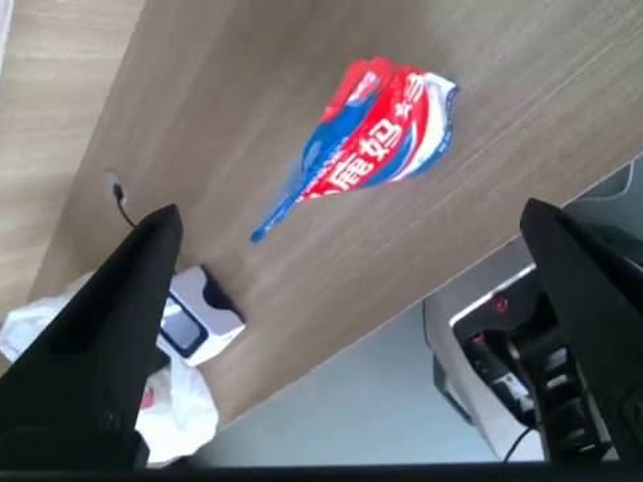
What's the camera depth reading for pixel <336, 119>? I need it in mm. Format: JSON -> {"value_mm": 248}
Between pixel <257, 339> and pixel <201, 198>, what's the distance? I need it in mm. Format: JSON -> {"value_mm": 202}
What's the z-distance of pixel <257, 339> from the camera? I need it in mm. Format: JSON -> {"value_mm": 590}
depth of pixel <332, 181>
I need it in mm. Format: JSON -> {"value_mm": 337}
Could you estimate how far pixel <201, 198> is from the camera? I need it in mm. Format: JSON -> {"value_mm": 567}
